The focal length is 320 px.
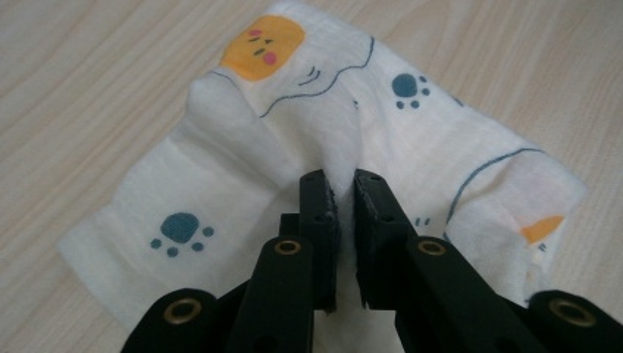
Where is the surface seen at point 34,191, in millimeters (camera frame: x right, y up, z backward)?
(-107, -6, -123)

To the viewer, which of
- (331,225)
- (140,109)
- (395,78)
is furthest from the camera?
(140,109)

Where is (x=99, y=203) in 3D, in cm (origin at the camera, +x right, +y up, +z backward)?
(-8.0, -1.0, -12.0)

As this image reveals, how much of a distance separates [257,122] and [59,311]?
9.5 centimetres

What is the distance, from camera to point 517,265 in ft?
0.27

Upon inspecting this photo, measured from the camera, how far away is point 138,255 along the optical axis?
3.58 inches

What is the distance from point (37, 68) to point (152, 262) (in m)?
0.11

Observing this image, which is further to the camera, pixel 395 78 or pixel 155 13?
pixel 155 13

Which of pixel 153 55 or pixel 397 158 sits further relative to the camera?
pixel 153 55

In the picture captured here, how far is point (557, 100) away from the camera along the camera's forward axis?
13.5 centimetres

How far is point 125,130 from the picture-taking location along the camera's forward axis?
130mm

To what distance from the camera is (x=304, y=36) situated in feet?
0.40

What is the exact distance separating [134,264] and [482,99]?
14.3 centimetres

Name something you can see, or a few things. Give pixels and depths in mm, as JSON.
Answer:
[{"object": "cloth", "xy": [307, 125], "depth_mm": 98}]

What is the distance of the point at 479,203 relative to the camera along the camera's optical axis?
8.9 cm

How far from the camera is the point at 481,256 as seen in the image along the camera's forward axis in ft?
0.27

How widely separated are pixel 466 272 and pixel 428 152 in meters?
0.04

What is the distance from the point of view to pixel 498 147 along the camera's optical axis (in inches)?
3.77
